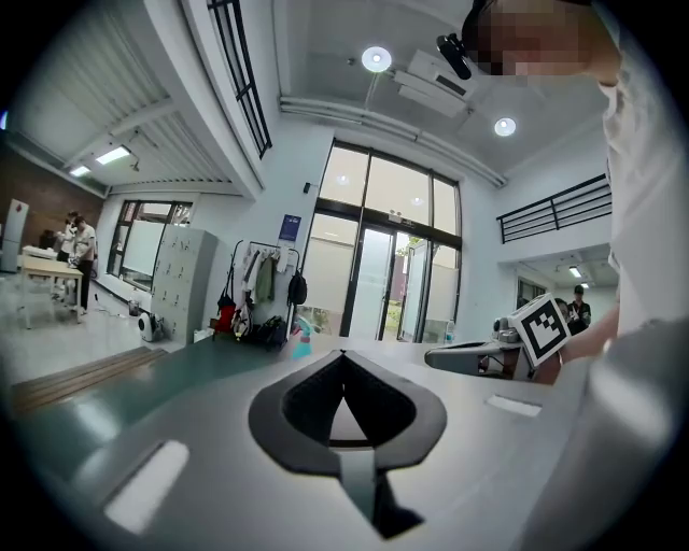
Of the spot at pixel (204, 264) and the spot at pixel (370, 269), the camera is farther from the spot at pixel (370, 269).
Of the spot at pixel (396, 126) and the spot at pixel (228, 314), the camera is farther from the spot at pixel (396, 126).
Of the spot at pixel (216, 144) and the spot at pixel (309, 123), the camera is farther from the spot at pixel (309, 123).
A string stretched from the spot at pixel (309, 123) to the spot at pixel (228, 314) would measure 407cm.
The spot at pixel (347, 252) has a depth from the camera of 301cm.
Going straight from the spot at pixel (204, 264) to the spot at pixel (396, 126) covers 454cm.
